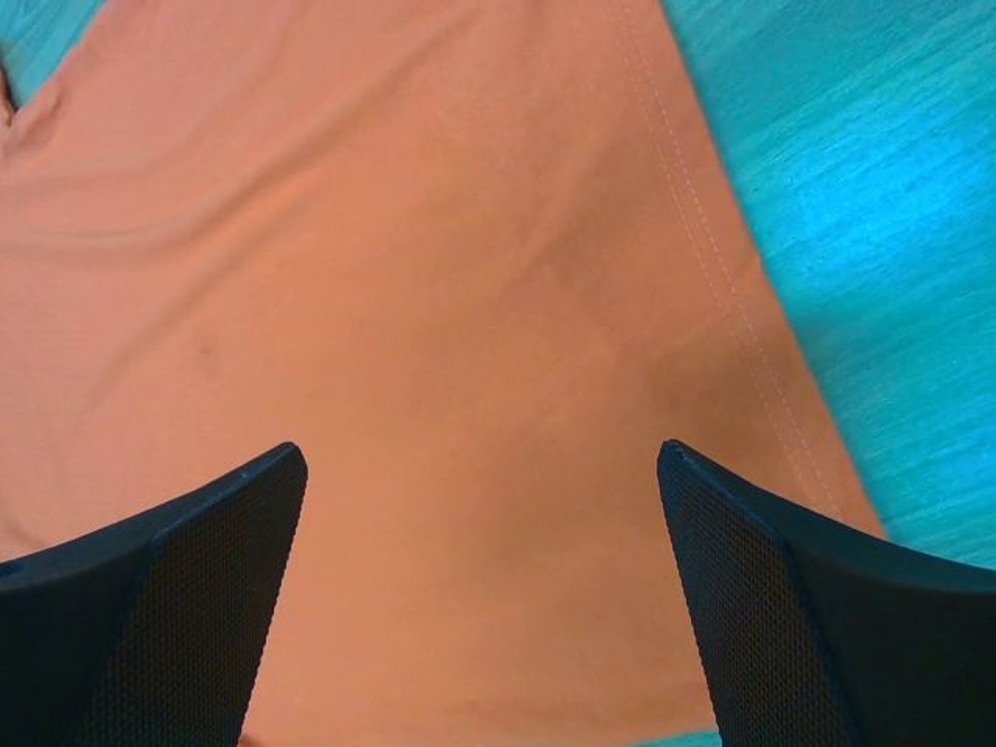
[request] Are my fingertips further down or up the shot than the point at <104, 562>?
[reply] up
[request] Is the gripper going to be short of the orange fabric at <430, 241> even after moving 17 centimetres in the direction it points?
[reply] no
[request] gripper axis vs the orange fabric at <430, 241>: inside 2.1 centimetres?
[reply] no
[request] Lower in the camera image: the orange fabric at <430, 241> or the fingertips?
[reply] the fingertips
